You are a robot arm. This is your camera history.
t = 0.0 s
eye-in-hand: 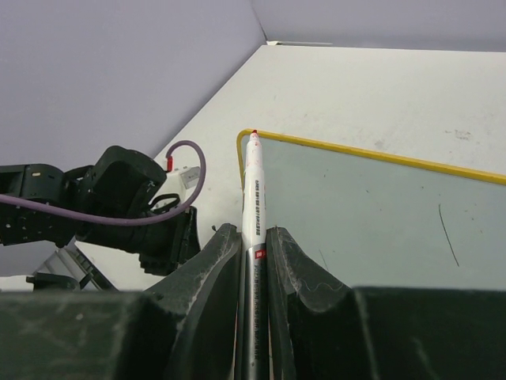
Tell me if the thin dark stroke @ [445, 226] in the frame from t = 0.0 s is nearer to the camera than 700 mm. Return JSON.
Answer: {"value": true}
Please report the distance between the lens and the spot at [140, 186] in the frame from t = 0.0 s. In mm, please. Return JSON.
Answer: {"value_mm": 384}
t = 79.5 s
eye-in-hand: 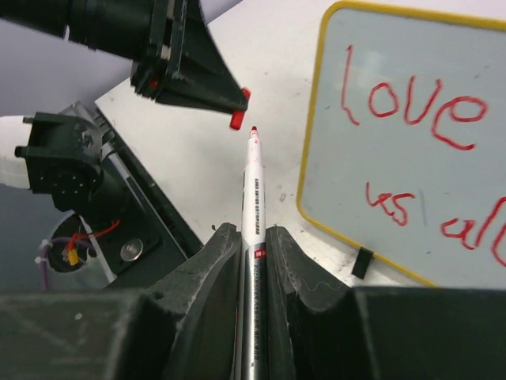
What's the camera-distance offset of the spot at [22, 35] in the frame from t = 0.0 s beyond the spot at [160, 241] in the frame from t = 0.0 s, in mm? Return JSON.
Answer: {"value_mm": 147}
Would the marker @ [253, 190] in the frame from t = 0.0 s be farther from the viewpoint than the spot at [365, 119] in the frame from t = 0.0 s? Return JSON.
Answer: {"value": false}
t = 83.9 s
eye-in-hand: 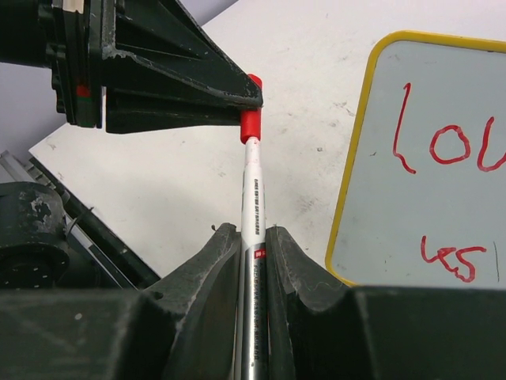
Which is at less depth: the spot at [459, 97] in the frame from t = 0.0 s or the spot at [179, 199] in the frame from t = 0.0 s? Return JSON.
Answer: {"value": "spot at [179, 199] in the frame from t = 0.0 s"}
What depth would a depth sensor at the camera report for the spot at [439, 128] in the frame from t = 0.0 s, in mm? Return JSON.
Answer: {"value_mm": 538}
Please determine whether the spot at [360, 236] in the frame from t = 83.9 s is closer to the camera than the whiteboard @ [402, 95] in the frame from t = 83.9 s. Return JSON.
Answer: {"value": false}
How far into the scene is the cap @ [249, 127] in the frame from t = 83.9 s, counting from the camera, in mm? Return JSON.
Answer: {"value_mm": 183}
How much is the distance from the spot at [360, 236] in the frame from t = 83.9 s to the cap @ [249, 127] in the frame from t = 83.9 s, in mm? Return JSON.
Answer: {"value_mm": 152}
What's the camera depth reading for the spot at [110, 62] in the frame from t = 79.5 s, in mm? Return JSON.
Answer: {"value_mm": 644}
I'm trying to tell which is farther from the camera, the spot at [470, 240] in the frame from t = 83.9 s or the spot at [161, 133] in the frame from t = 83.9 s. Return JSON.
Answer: {"value": "spot at [161, 133] in the frame from t = 83.9 s"}
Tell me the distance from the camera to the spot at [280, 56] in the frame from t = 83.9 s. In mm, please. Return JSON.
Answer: {"value_mm": 561}
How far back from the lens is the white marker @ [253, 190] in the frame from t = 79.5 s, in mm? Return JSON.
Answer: {"value_mm": 150}
